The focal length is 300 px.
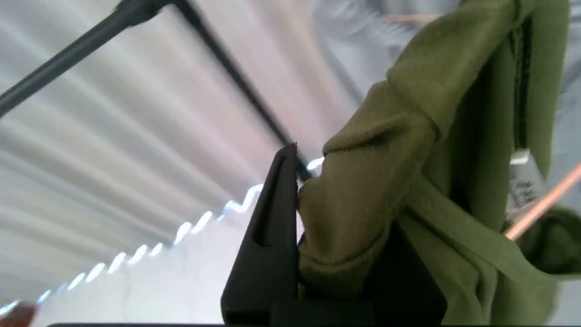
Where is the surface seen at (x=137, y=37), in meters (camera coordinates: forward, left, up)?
(0.979, 0.506, 0.428)

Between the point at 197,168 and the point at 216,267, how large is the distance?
0.520 meters

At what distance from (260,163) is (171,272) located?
2.660 feet

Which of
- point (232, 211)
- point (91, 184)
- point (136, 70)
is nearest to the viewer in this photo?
point (136, 70)

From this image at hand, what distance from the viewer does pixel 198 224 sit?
175.7 centimetres

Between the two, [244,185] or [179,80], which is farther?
[244,185]

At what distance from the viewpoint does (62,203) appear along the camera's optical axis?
4.686 ft

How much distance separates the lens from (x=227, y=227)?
1.647m

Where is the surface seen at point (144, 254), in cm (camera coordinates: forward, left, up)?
(183.6, 90.0, -56.3)

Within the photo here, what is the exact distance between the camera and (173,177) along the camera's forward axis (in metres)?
1.458

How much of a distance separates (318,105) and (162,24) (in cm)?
66.9

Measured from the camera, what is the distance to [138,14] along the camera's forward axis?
0.344m

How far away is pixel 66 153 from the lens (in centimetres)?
123.9

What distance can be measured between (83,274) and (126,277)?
1.300ft

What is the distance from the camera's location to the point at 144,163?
1.364m

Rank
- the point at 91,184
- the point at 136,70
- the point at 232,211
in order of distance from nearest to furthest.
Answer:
the point at 136,70 → the point at 91,184 → the point at 232,211

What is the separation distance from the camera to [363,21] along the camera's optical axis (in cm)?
43.8

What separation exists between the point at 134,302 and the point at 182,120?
43.52 inches

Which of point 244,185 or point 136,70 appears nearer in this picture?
point 136,70

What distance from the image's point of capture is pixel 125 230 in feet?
5.460

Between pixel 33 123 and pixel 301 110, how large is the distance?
1.058m

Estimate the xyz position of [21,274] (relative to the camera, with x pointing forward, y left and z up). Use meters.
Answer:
(1.813, 1.658, -0.681)

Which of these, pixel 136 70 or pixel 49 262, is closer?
pixel 136 70
